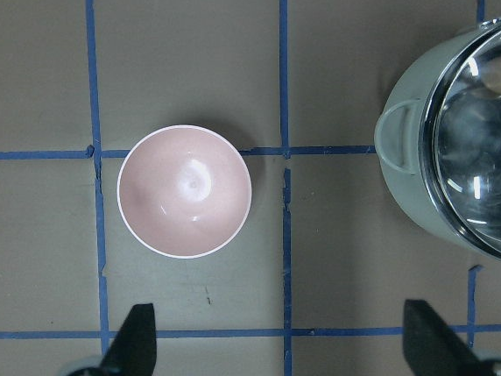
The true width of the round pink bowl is 150 millimetres.
